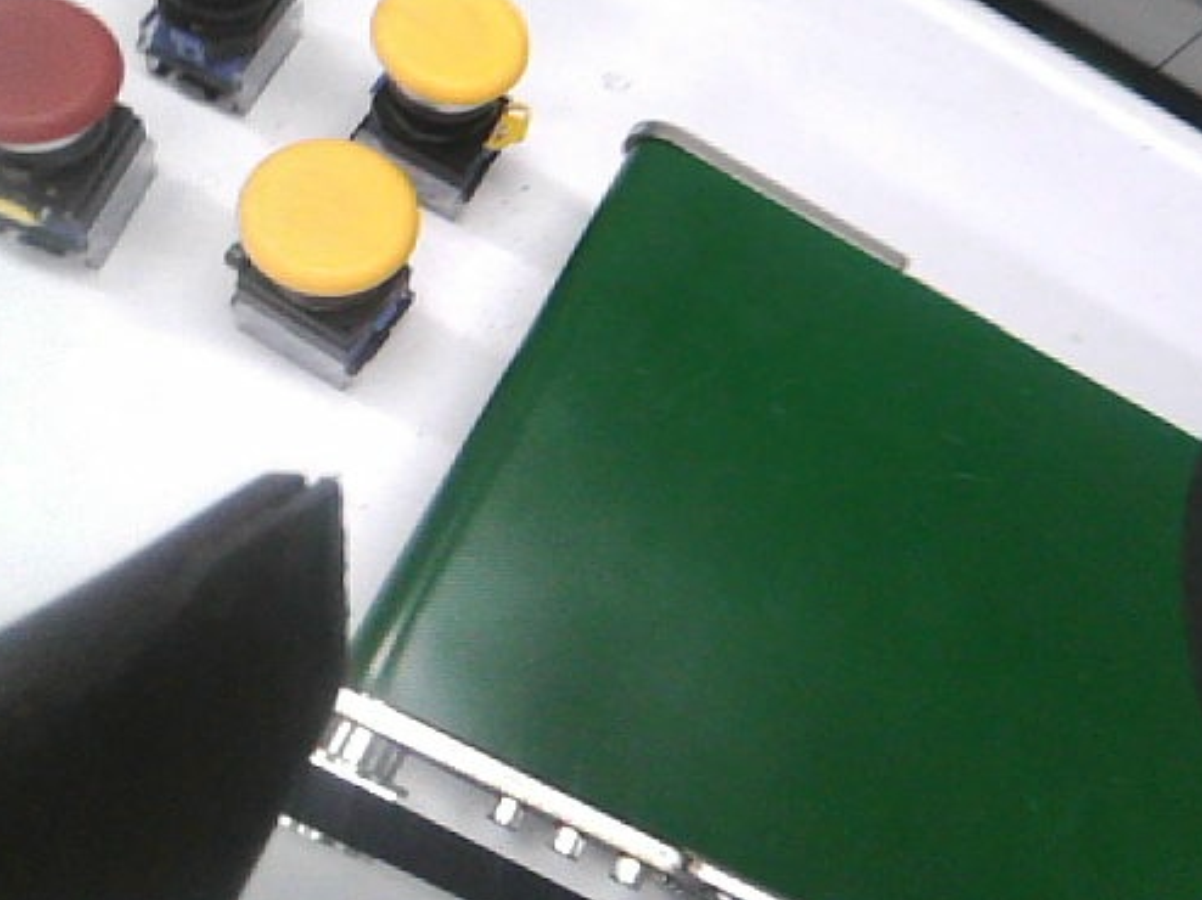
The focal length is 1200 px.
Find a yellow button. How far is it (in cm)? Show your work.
Position in the image: (324, 207)
Endpoints: (328, 139), (328, 295)
Size in the image = 295 - 139 = 156 px
Physical size ≈ 3.7 cm
Depth = focal length · physical size / size in the image = 1200 · 3.7 / 156 = 28.5 cm
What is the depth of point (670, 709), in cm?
25.9
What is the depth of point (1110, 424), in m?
0.325
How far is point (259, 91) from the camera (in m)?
0.347
